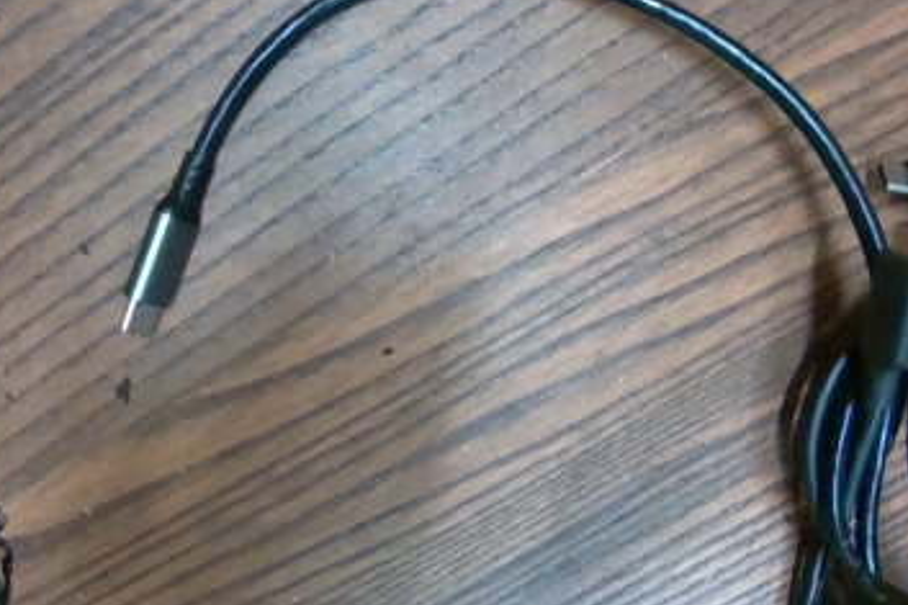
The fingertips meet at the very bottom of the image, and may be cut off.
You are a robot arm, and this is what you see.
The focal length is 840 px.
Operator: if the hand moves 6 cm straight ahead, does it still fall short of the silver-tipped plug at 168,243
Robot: Yes
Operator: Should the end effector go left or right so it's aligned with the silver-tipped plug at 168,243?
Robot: Left
